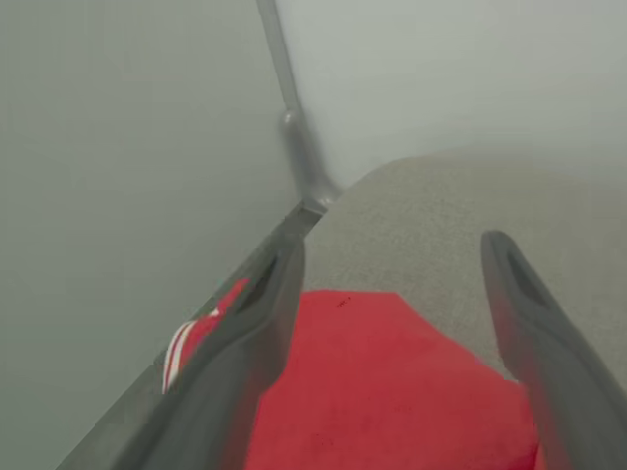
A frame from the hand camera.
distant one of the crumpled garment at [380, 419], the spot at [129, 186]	The spot at [129, 186].
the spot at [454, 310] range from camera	29.3 centimetres.
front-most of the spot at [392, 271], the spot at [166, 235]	The spot at [392, 271].
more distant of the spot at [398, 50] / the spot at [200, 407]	The spot at [398, 50].
